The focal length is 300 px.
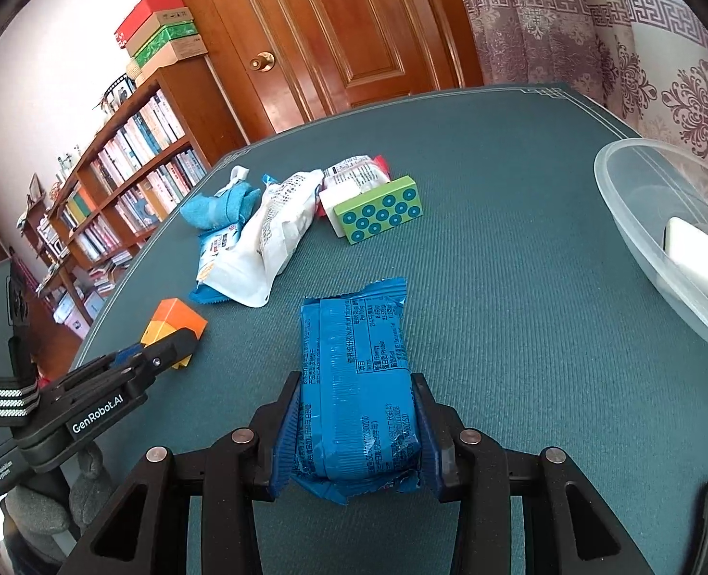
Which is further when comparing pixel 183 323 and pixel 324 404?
pixel 183 323

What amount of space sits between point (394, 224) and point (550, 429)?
0.168 meters

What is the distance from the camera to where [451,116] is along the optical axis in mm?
338

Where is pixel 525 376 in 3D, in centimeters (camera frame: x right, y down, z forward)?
(7.8, 3.9, 11.3)

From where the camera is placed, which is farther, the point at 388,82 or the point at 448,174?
the point at 388,82

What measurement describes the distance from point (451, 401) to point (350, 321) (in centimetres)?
5.8

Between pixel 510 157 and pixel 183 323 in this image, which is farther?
pixel 510 157

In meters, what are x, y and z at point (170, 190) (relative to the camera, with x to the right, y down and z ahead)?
(-0.730, -0.399, 0.977)

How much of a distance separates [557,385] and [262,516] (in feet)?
0.495

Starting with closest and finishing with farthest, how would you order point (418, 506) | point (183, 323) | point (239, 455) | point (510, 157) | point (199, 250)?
point (239, 455)
point (418, 506)
point (183, 323)
point (510, 157)
point (199, 250)

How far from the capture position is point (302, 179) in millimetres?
232

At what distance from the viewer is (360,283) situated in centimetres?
18.7

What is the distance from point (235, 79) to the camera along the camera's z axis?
76.9 cm

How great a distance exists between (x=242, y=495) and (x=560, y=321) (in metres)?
0.151

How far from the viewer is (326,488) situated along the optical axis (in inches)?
3.44

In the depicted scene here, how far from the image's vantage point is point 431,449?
72 millimetres

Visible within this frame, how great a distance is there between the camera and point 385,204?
0.200m

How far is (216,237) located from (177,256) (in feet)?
0.373

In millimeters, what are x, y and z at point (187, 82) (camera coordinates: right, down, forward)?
(-526, -660, 663)

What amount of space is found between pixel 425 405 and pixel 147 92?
1.123m

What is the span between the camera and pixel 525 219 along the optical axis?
6.89 inches

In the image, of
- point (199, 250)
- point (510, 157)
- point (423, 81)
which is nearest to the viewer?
point (510, 157)

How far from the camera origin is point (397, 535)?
0.283 feet
